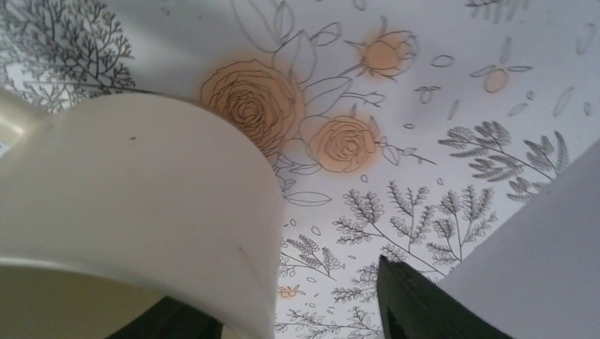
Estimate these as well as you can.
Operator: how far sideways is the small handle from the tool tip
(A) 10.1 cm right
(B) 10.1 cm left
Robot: B
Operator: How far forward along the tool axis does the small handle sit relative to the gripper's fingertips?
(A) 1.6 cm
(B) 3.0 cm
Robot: B
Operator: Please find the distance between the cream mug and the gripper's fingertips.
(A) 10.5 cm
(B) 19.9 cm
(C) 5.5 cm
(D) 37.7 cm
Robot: C
